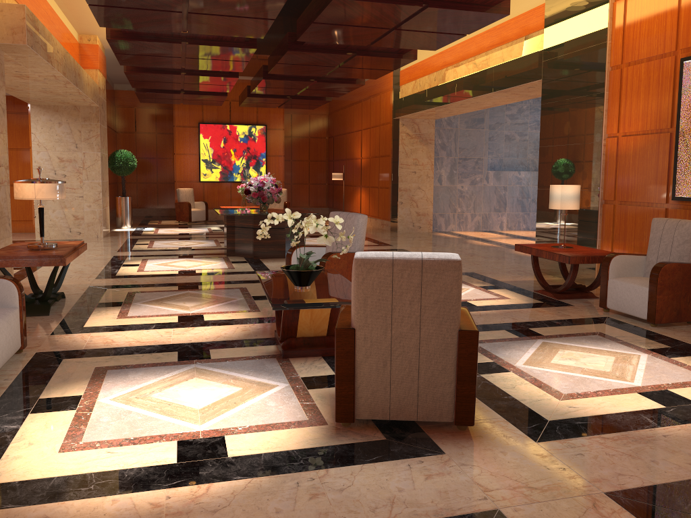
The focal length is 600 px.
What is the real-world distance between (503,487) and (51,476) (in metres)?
2.00

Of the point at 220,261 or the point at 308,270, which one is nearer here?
the point at 308,270

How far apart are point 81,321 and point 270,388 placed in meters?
2.57

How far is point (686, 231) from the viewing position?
18.4ft

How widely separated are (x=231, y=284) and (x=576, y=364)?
4331 millimetres

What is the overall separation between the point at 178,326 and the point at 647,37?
583cm

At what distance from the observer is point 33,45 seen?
22.3 feet

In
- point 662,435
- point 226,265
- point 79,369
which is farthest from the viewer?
point 226,265

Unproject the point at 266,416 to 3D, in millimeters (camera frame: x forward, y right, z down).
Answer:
(3352, -441, 1017)

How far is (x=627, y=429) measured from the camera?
3229 mm

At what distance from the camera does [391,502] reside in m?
2.48

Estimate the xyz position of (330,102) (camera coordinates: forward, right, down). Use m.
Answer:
(20.54, -0.52, -4.55)

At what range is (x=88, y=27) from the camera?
11.7m

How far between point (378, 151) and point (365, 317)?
505 inches

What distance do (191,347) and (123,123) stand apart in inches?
633

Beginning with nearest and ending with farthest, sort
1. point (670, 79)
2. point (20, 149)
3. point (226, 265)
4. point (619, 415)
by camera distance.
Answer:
point (619, 415), point (670, 79), point (226, 265), point (20, 149)

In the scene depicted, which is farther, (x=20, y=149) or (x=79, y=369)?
(x=20, y=149)

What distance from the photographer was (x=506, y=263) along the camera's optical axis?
31.1ft

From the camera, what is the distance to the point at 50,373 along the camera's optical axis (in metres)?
4.04

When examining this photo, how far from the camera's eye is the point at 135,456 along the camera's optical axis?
286 centimetres

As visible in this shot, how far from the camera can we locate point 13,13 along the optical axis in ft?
21.1

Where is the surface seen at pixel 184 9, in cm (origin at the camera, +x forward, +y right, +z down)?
(715, -192, -270)

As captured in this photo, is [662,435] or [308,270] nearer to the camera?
[662,435]
